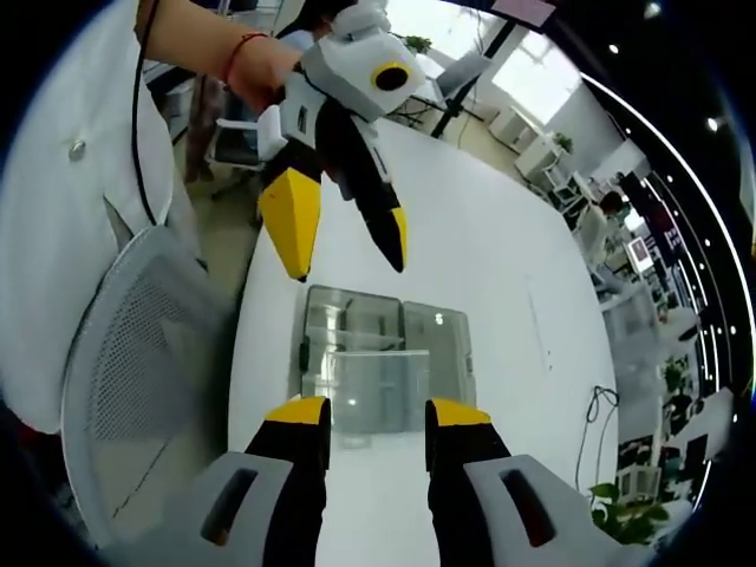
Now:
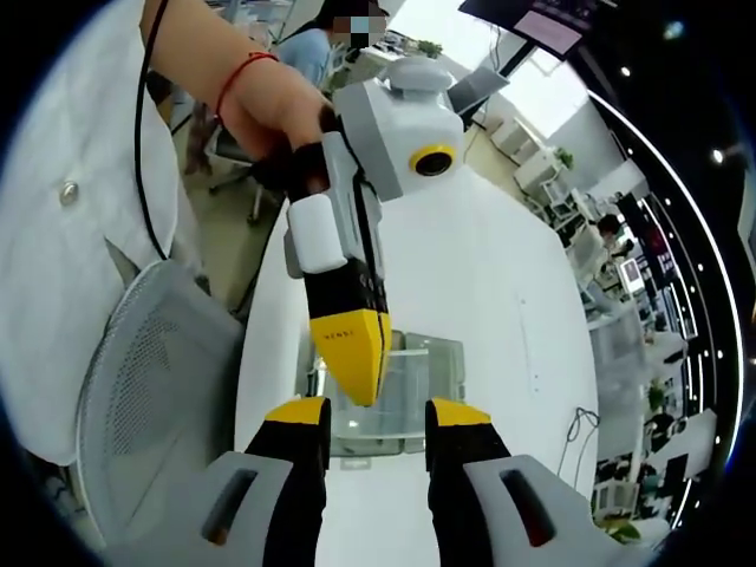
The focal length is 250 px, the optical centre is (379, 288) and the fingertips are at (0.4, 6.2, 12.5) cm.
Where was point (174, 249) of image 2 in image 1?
[169, 225]
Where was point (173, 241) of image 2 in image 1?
[167, 217]
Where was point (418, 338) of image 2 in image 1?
[417, 306]
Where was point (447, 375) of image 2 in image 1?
[452, 344]
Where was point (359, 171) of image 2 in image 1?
[331, 100]
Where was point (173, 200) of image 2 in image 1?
[168, 178]
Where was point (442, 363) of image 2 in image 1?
[445, 334]
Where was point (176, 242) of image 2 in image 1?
[171, 219]
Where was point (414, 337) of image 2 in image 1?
[412, 305]
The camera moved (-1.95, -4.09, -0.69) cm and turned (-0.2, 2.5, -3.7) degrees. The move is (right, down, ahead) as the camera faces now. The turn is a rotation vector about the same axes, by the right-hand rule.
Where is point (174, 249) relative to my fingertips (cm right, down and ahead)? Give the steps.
In image 1: (169, 225)
Lens distortion: too large to triangulate
Depth by eye ≈ 19.9 cm
Right of the camera ≈ -21.9 cm
Down from the camera ≈ -4.2 cm
Offset = (right, down, depth) − fingertips = (-21.9, -4.2, 19.9) − (0.4, 6.2, 12.5) = (-22.3, -10.4, 7.4) cm
Is that point where the fingertips would close? no
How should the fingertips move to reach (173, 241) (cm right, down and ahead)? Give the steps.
In image 1: (167, 217)
Lens distortion: too large to triangulate
Depth by eye ≈ 18.9 cm
Right of the camera ≈ -21.2 cm
Down from the camera ≈ -4.9 cm
Offset = (right, down, depth) − fingertips = (-21.2, -4.9, 18.9) − (0.4, 6.2, 12.5) = (-21.6, -11.1, 6.4) cm
Is that point where the fingertips would close? no
